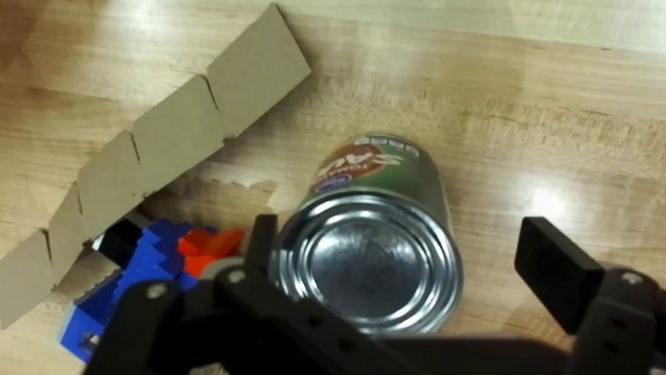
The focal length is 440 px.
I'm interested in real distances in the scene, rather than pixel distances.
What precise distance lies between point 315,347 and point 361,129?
0.146m

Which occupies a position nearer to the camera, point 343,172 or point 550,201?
point 343,172

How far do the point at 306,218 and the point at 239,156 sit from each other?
0.302 ft

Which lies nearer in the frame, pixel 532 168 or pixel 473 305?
pixel 532 168

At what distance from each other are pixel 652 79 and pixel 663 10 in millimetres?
27

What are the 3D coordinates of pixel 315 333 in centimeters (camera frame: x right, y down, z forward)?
(-0.4, 2.9, 8.6)

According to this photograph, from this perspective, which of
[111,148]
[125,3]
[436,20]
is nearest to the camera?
[436,20]

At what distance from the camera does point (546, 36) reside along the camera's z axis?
18.6 centimetres

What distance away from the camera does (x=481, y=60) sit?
194mm

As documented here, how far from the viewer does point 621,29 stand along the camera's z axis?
7.12 inches

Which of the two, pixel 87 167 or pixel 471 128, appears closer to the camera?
pixel 471 128

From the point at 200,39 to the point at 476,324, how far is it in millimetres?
208

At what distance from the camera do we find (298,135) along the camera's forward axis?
0.727 ft

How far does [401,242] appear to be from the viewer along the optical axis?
0.151m

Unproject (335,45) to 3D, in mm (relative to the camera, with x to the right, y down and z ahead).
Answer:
(1, -65, 202)

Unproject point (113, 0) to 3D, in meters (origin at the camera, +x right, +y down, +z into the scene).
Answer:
(-0.108, -0.092, 0.213)

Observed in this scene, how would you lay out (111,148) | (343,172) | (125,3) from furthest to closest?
(111,148), (125,3), (343,172)

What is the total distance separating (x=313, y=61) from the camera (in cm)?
20.7

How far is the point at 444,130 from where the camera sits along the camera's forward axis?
0.208 meters

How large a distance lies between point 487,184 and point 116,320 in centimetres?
17.3

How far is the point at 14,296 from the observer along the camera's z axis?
0.267m

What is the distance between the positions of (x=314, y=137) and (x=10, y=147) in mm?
187

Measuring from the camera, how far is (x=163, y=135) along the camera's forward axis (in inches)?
8.56
